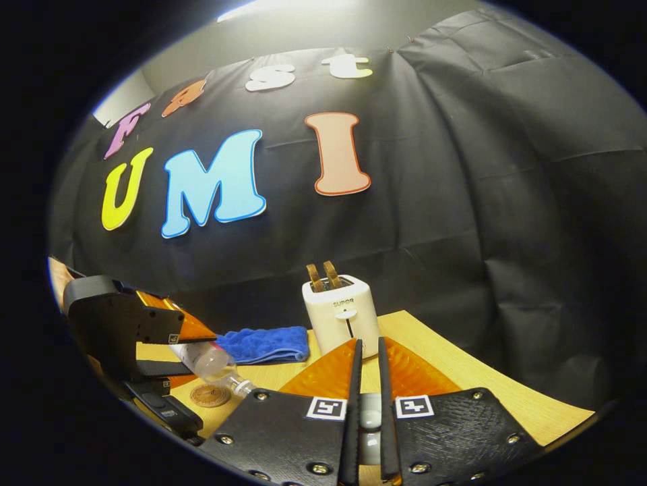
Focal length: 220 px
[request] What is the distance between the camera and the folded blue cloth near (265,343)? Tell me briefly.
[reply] 414 mm, roughly.
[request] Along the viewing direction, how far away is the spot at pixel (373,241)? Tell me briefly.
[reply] The depth is 564 mm.
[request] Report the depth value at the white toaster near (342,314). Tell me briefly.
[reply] I'd estimate 329 mm.
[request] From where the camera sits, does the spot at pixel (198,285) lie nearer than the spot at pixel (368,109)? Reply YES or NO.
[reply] YES.
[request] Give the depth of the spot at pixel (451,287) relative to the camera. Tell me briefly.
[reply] Somewhere near 493 mm.
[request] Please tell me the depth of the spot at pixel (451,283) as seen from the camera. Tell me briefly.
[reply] It's about 492 mm away.
